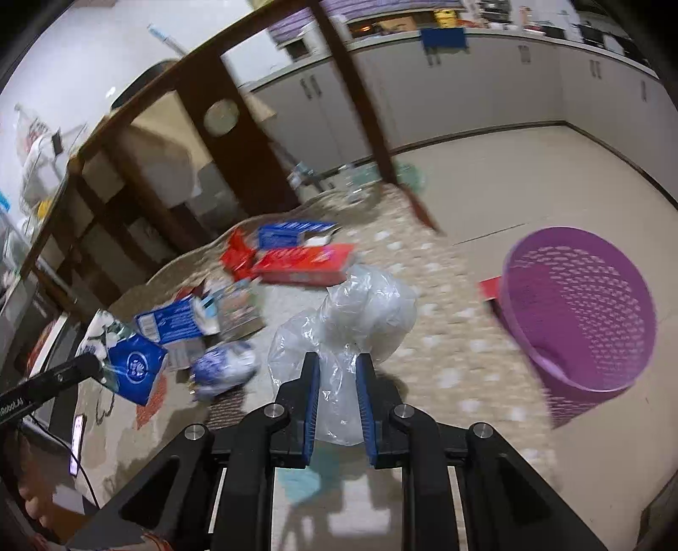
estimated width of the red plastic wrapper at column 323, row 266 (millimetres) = 45
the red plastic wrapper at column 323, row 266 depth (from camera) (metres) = 0.27
